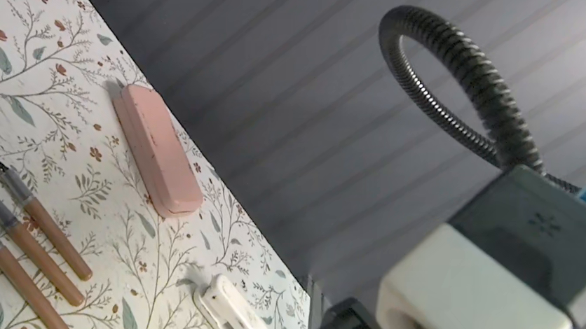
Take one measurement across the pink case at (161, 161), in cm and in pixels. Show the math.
Physical span ≈ 16.2 cm
Edges: (131, 85), (183, 214)
Apparent span = √((183 − 131)² + (214 − 85)²) = 139 px
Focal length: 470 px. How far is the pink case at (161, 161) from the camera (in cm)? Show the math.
Distance = focal length × physical span ÷ apparent span = 470 × 16.2 ÷ 139 = 54.8 cm
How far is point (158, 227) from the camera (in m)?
0.529
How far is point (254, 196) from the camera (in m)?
0.786
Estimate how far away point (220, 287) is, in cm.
50.5
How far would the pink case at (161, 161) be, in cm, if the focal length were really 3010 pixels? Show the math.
Distance = focal length × physical span ÷ apparent span = 3010 × 16.2 ÷ 139 = 350.8 cm
